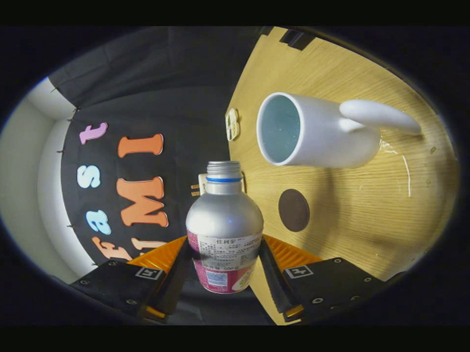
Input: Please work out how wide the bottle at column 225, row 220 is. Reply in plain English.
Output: Approximately 5.8 cm.
